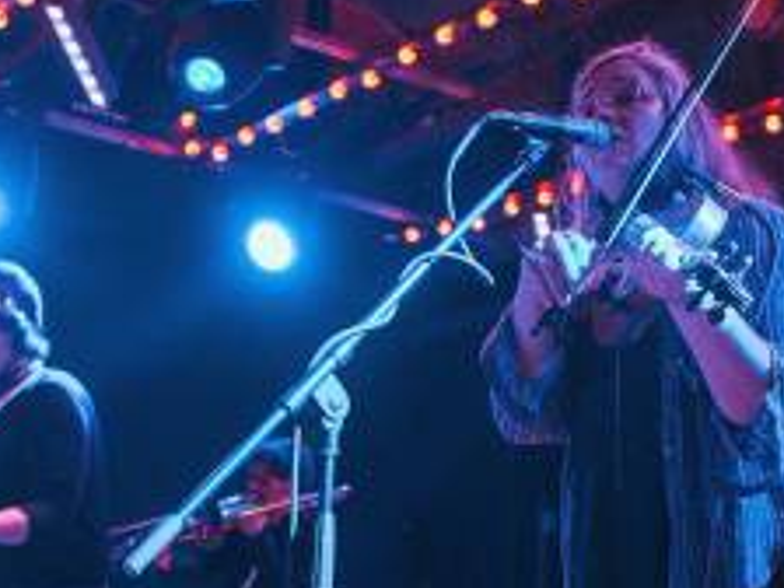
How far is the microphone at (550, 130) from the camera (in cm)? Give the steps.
Edges: (489, 122), (614, 135)
True size across the line of sight ≈ 18.8 cm
Size in the image = √((614 − 489)² + (135 − 122)²) = 126 px
Focal length ≈ 1620 px
Distance from the camera = focal length × true size ÷ size in the image = 1620 × 18.8 ÷ 126 = 241.7 cm
